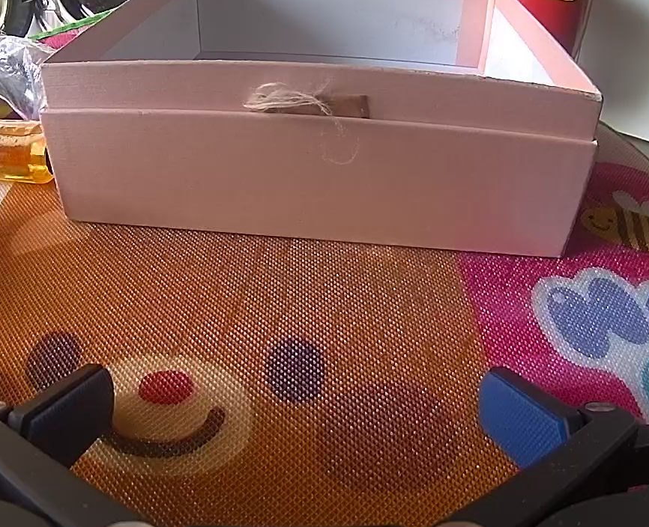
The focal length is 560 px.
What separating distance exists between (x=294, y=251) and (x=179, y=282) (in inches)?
1.71

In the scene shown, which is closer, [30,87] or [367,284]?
[367,284]

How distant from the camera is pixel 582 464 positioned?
7.2cm

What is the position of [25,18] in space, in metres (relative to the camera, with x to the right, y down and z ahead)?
(-0.856, -0.701, 1.327)

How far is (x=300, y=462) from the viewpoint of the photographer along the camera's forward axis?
139mm

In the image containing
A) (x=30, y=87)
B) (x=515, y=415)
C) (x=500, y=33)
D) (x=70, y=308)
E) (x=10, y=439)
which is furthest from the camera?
(x=500, y=33)

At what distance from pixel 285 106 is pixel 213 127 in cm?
2.6

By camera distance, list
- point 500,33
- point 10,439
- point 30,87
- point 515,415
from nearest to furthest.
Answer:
1. point 10,439
2. point 515,415
3. point 30,87
4. point 500,33

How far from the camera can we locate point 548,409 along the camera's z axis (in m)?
0.101

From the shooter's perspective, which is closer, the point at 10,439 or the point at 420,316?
the point at 10,439

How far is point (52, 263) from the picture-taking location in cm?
19.4

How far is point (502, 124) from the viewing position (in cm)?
17.2

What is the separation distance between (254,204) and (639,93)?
160.3 centimetres

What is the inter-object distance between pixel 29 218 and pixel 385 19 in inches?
9.61

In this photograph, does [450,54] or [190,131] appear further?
[450,54]

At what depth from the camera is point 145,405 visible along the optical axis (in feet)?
0.489

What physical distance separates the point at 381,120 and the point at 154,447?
12.0cm

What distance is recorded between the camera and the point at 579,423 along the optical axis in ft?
0.301

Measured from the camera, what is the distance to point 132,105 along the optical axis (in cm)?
17.8

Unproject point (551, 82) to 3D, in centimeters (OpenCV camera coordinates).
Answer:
(9.4, -7.3, 20.8)

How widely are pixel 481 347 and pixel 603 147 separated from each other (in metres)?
0.178

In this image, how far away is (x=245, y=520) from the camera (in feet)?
0.413

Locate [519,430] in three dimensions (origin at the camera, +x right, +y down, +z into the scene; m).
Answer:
(0.042, 0.036, 0.111)
